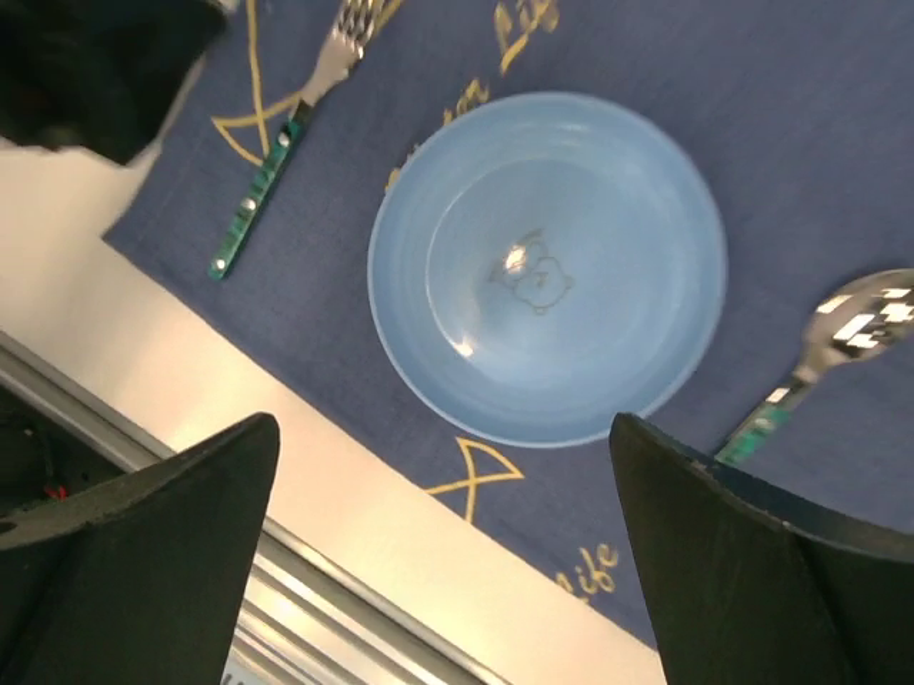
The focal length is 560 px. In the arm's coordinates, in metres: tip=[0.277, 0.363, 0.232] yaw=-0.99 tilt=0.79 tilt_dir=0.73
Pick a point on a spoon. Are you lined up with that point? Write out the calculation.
Spoon: at (867, 314)
Going straight down, the gripper lands at: (496, 350)
Gap right in the image ≈ 0.204 m
Gap up in the image ≈ 0.025 m
Image right, in the arm's axes = (cos(yaw), sin(yaw)) = (cos(-0.99), sin(-0.99)) = (0.549, -0.836)
Image up, in the arm's axes = (-sin(yaw), cos(yaw)) = (0.836, 0.549)
Move = gap right × image right + gap up × image up = 0.204 × (0.549, -0.836) + 0.025 × (0.836, 0.549) = (0.133, -0.157) m
Target = tip + move = (0.277, 0.363) + (0.133, -0.157) = (0.410, 0.206) m
Distance to move = √(0.133² + (-0.157)²) = 0.206 m
Lined up (within 0.02 m)? 0.206 ≥ 0.02, so no
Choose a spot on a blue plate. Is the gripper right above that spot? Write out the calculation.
Blue plate: at (547, 256)
Going straight down, the gripper lands at: (496, 350)
Gap right in the image ≈ 0.030 m
Gap up in the image ≈ 0.057 m
Image right, in the arm's axes = (cos(yaw), sin(yaw)) = (cos(-0.99), sin(-0.99)) = (0.549, -0.836)
Image up, in the arm's axes = (-sin(yaw), cos(yaw)) = (0.836, 0.549)
Move = gap right × image right + gap up × image up = 0.030 × (0.549, -0.836) + 0.057 × (0.836, 0.549) = (0.064, 0.006) m
Target = tip + move = (0.277, 0.363) + (0.064, 0.006) = (0.341, 0.369) m
Distance to move = √(0.064² + 0.006²) = 0.064 m
Lined up (within 0.02 m)? 0.064 ≥ 0.02, so no
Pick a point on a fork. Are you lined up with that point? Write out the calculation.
Fork: at (350, 34)
Going straight down, the gripper lands at: (496, 350)
Gap right in the image ≈ -0.089 m
Gap up in the image ≈ 0.189 m
Image right, in the arm's axes = (cos(yaw), sin(yaw)) = (cos(-0.99), sin(-0.99)) = (0.549, -0.836)
Image up, in the arm's axes = (-sin(yaw), cos(yaw)) = (0.836, 0.549)
Move = gap right × image right + gap up × image up = -0.089 × (0.549, -0.836) + 0.189 × (0.836, 0.549) = (0.109, 0.178) m
Target = tip + move = (0.277, 0.363) + (0.109, 0.178) = (0.386, 0.541) m
Distance to move = √(0.109² + 0.178²) = 0.209 m
Lined up (within 0.02 m)? 0.209 ≥ 0.02, so no
